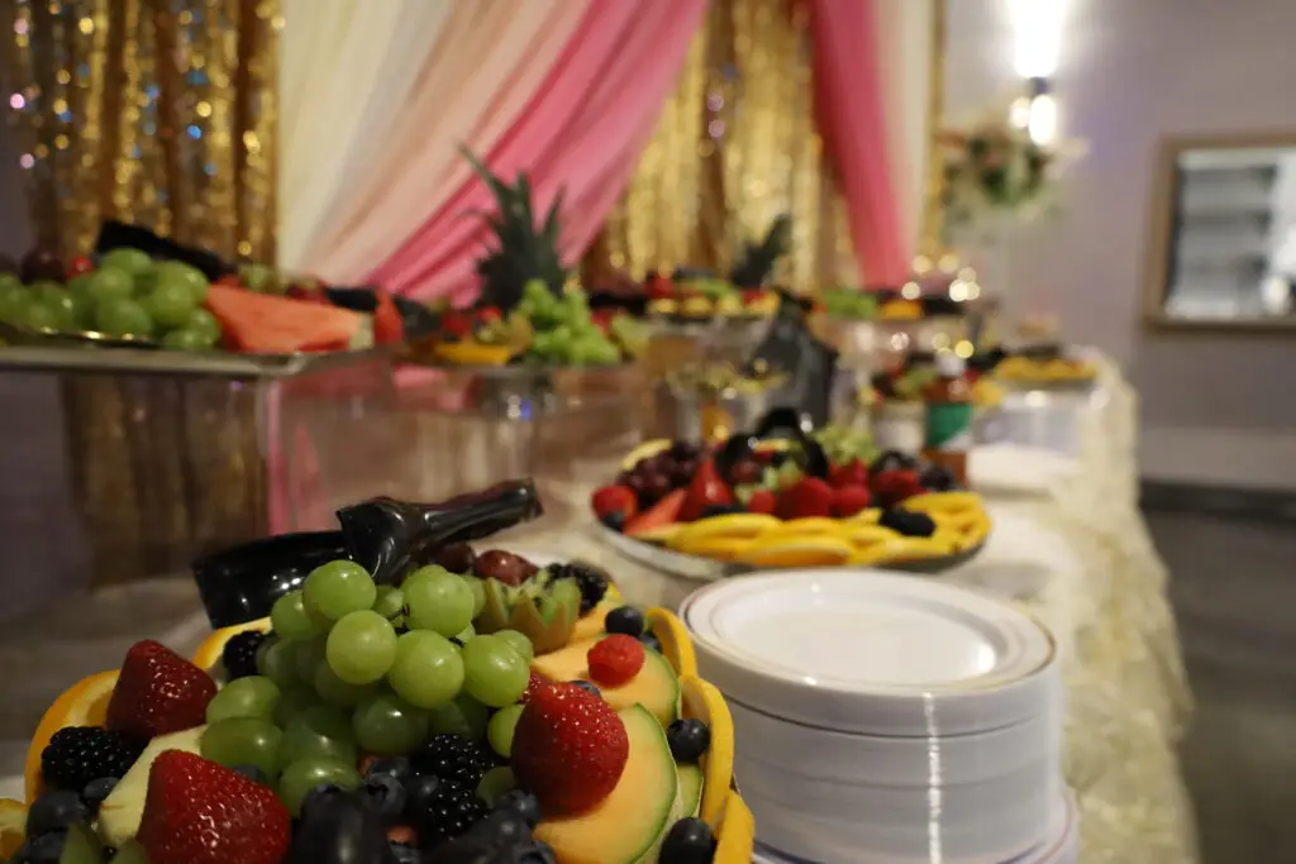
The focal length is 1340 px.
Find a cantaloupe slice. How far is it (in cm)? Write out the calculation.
Position in the image: (627, 695)
Opposite edges: (537, 657), (679, 697)
Apparent size = √((679 − 537)² + (697 − 657)²) = 148 px
Actual size ≈ 6.5 cm
Depth = focal length × actual size ÷ apparent size = 1340 × 6.5 ÷ 148 = 58.9 cm
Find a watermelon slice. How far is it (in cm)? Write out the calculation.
Position in the image: (280, 323)
Opposite edges: (208, 310), (358, 333)
Apparent size = √((358 − 208)² + (333 − 310)²) = 152 px
Actual size ≈ 11.0 cm
Depth = focal length × actual size ÷ apparent size = 1340 × 11.0 ÷ 152 = 97.0 cm
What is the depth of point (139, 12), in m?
1.252
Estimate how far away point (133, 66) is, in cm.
124.6
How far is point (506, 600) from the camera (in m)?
0.608
